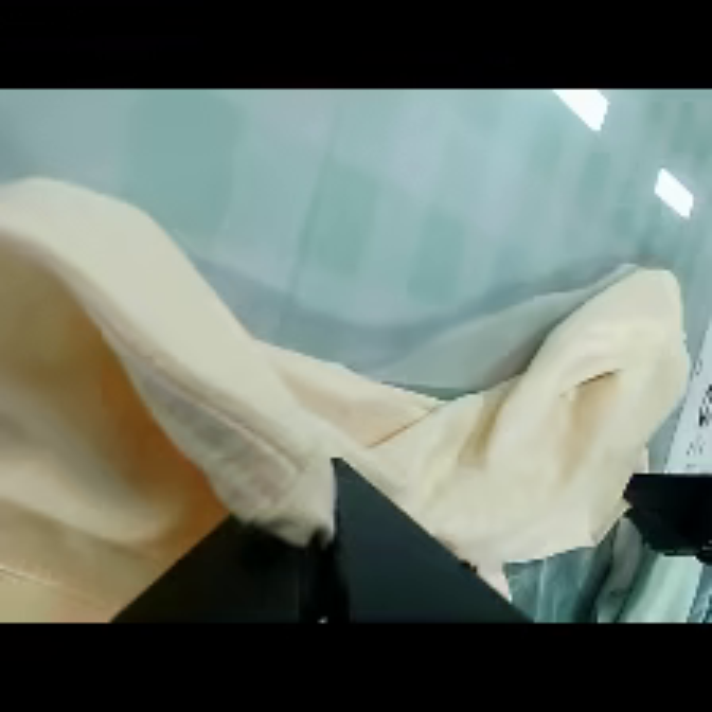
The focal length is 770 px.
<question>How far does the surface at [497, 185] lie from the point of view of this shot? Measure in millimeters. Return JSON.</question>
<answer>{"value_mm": 382}</answer>
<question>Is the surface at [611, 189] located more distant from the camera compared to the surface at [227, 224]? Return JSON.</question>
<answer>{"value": true}</answer>
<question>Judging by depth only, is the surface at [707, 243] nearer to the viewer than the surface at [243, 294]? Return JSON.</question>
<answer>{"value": false}</answer>
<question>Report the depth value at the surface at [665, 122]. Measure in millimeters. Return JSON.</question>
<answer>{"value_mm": 560}</answer>
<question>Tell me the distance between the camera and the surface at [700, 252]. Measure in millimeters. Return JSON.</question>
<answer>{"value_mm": 752}</answer>
